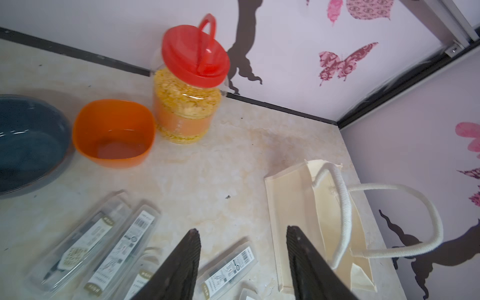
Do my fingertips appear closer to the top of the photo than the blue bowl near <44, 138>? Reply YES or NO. NO
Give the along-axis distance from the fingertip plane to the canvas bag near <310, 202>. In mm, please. 174
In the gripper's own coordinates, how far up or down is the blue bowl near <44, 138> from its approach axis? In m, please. down: 0.028
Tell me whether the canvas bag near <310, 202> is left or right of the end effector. right
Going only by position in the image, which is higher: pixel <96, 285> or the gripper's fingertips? the gripper's fingertips
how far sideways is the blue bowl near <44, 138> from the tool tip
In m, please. left: 0.325
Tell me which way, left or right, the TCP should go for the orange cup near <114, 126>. left
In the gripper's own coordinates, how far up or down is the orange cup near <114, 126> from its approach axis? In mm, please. down: 33
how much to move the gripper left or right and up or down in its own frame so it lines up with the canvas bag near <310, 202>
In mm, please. right: 130 and down: 148
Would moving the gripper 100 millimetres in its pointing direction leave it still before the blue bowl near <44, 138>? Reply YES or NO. YES
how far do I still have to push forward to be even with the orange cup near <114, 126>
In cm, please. 24.9
